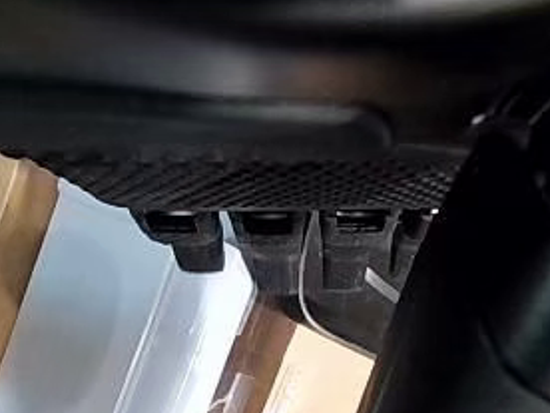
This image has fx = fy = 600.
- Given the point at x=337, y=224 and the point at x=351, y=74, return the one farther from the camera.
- The point at x=337, y=224.
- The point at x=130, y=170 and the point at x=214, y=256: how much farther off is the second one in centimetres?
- Around 6.9 cm.
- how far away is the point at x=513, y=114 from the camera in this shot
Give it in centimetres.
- Around 6.1 cm.
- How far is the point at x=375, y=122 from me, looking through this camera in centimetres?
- Around 6.3 cm.
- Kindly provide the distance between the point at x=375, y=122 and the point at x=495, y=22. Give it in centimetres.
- Around 1.5 cm.
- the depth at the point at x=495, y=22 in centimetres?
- Around 5.1 cm.
